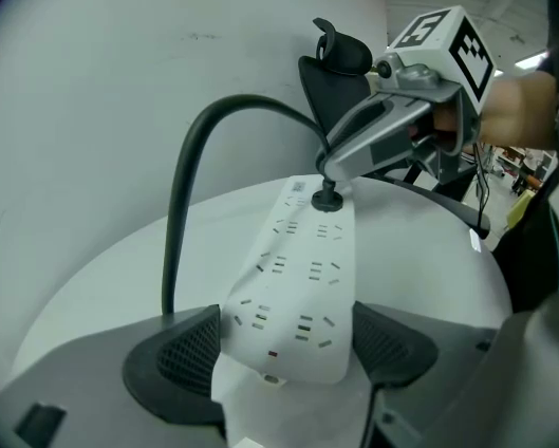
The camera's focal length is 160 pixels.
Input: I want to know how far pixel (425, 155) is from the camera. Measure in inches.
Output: ~4.5 inches
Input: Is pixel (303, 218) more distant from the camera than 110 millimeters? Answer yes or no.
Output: Yes
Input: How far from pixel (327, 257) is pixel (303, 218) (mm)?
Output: ~63 millimeters
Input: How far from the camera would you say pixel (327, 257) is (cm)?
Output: ~14.1 centimeters
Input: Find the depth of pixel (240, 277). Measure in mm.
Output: ~140 millimeters
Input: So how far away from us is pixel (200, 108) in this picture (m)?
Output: ~0.291 meters
